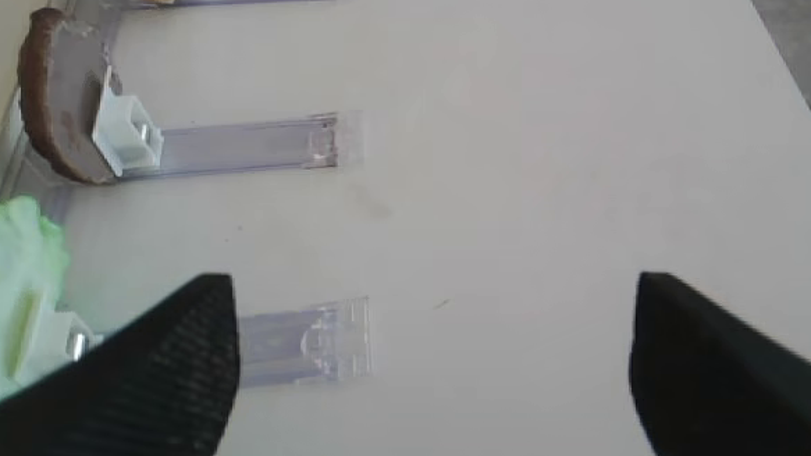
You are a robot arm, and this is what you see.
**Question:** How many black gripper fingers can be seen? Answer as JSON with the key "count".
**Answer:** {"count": 2}

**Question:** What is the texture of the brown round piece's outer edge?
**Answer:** It looks rough and bumpy.

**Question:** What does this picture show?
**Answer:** A gripper's black fingers are above a white surface with clear plastic rails, where a brown round piece and a pale green leafy-looking piece are attached to white holders at the left.

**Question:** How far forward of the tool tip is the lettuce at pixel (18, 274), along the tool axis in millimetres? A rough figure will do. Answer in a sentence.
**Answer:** The axial distance from the jaws to the lettuce at pixel (18, 274) is 144 millimetres.

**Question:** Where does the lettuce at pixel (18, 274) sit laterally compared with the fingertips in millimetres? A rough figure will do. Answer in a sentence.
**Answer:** The arm's lateral step to align the jaws with the lettuce at pixel (18, 274) is 171 millimetres left.

